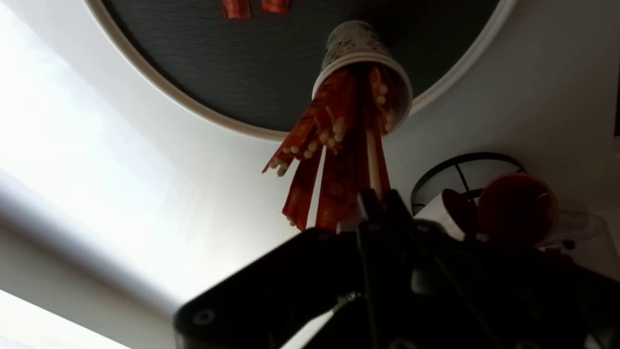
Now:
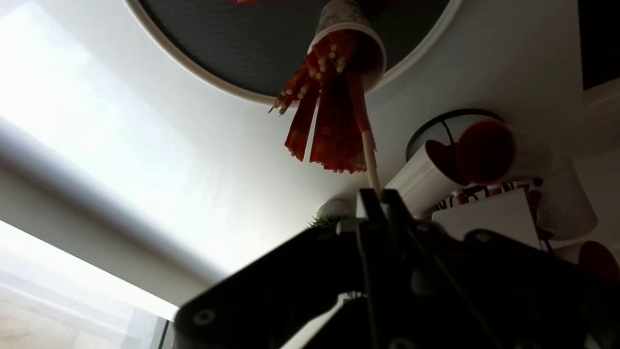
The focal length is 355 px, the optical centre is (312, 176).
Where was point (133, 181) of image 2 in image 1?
[98, 211]
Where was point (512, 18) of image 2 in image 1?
[546, 57]
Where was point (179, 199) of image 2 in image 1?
[151, 234]
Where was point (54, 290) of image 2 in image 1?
out of view
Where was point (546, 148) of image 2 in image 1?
[580, 207]
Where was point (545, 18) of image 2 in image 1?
[584, 59]
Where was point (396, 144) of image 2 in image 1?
[402, 185]
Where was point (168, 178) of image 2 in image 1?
[138, 210]
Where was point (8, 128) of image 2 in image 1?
out of view
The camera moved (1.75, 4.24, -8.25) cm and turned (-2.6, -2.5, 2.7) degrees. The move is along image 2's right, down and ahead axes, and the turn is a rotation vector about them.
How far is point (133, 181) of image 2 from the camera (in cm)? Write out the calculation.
Same point in image 1: (98, 211)
Lens distortion: small
Corrected for the turn = (98, 211) rotated by (2.6, 2.5, -2.7) degrees = (121, 204)
Shift in y = 204 - 181 = 23 px
Pixels from centre = 204 - 176 = 28 px
Depth = (focal length · move down - pixels from centre · move ahead) / shift = (355 · 4.24 - 28 · (-8.25)) / 23 = (1505.2 - (-231)) / 23 = 1736.2 / 23 = 75.5 cm
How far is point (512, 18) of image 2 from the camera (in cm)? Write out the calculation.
Same point in image 1: (546, 57)
Lens distortion: small
Corrected for the turn = (546, 57) rotated by (2.6, 2.5, -2.7) degrees = (567, 23)
Shift in x = 567 - 512 = 55 px
Pixels from centre = 567 - 312 = 255 px
Depth = (focal length · move right - pixels from centre · move ahead) / shift = (355 · 1.75 - 255 · (-8.25)) / 55 = (621.25 - (-2103.75)) / 55 = 2725 / 55 = 49.5 cm
